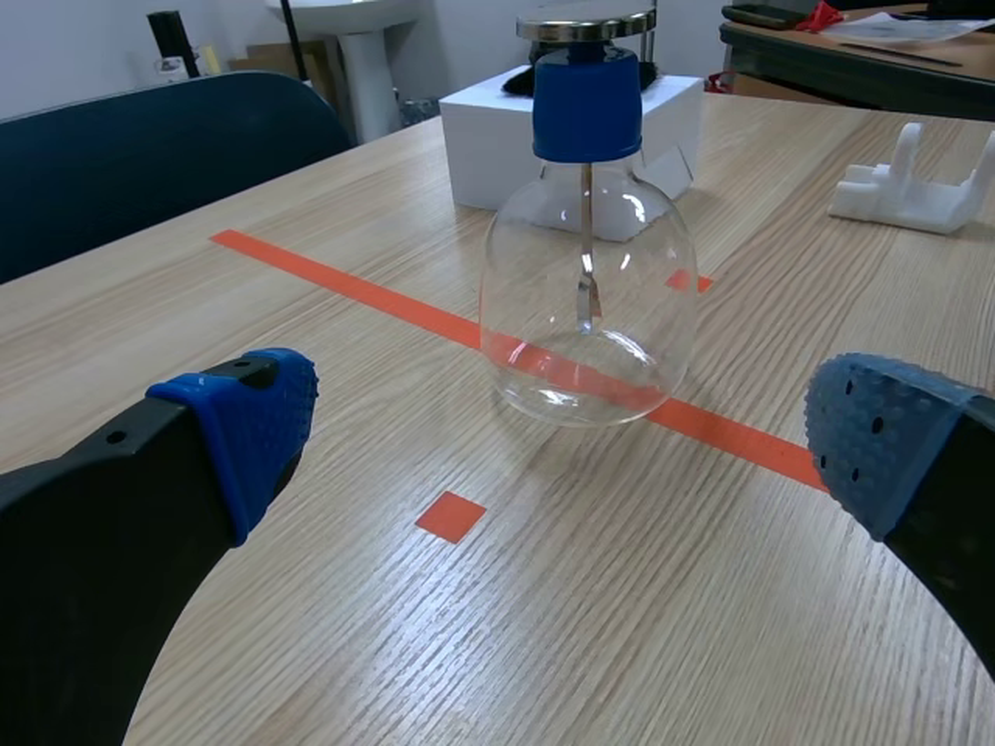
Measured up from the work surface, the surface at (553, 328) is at 0.06 metres.
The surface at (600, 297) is 0.07 metres above the work surface.
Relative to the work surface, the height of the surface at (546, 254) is 0.08 metres.
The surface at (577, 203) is 0.10 metres above the work surface.
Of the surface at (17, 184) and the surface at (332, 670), the surface at (332, 670) is lower.
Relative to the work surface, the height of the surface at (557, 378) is 0.04 metres.
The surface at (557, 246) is 0.09 metres above the work surface.
